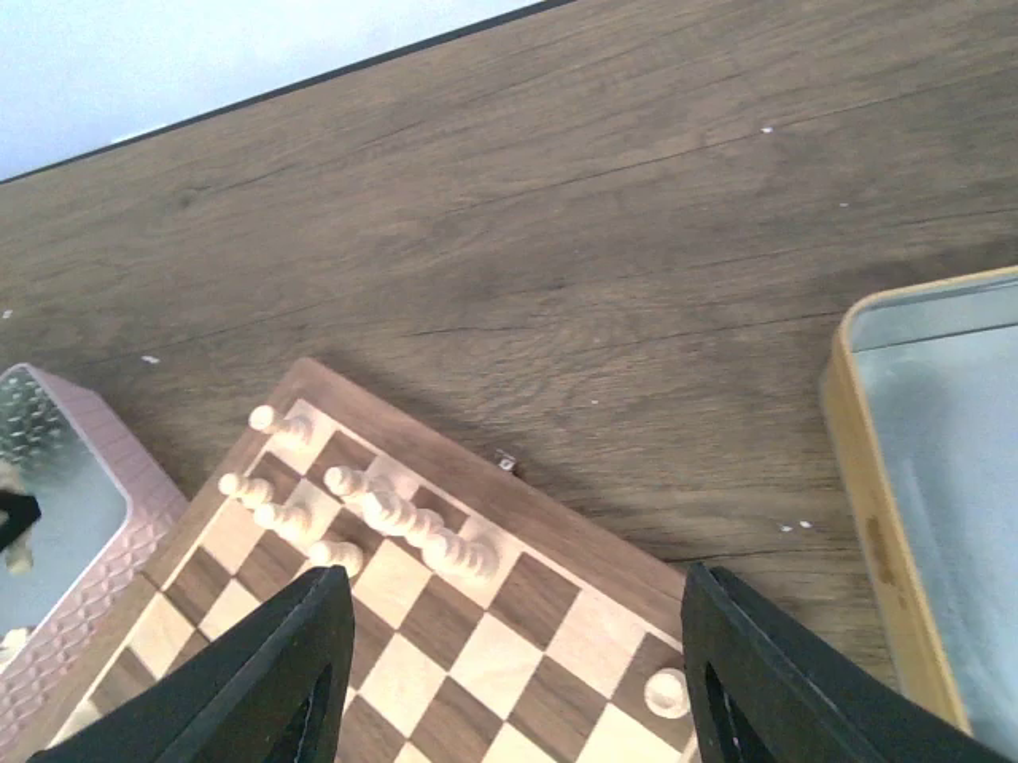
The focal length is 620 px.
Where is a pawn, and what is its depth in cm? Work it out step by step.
Location: (295, 429)
Opposite edges: (249, 416), (311, 436)
Size in the image = √((311 - 249)² + (436 - 416)²) = 65 px
Real size ≈ 3.4 cm
Distance = focal length × real size / size in the image = 620 × 3.4 / 65 = 32.4 cm
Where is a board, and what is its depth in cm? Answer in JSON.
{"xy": [528, 663], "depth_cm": 25.2}
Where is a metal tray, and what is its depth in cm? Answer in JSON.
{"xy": [920, 390], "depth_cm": 27.1}
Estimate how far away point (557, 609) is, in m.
0.258
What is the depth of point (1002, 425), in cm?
25.6
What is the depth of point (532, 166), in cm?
39.8
